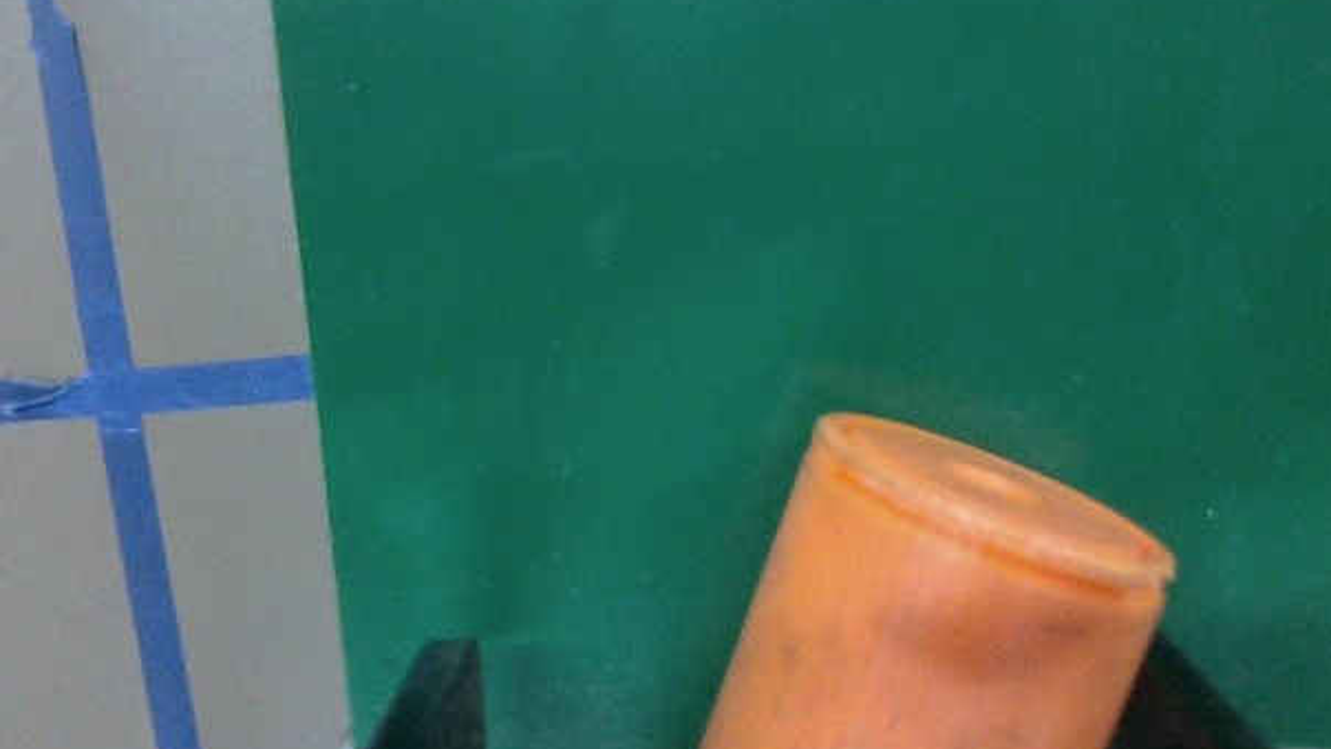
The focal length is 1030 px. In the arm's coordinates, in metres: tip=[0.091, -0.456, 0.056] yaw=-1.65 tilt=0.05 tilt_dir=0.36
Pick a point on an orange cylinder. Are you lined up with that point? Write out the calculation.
Orange cylinder: at (954, 617)
Going straight down, the gripper lands at: (786, 657)
Gap right in the picture ≈ 0.018 m
Gap up in the picture ≈ 0.022 m
Picture right, in the arm's axes = (cos(yaw), sin(yaw)) = (cos(-1.65), sin(-1.65)) = (-0.079, -0.997)
Picture up, in the arm's axes = (-sin(yaw), cos(yaw)) = (0.997, -0.079)
Move = gap right × picture right + gap up × picture up = 0.018 × (-0.079, -0.997) + 0.022 × (0.997, -0.079) = (0.021, -0.020) m
Target = tip + move = (0.091, -0.456) + (0.021, -0.020) = (0.112, -0.476) m
Length of the move = √(0.021² + (-0.020)²) = 0.029 m
Lined up (within 0.02 m)? 0.029 ≥ 0.02, so no
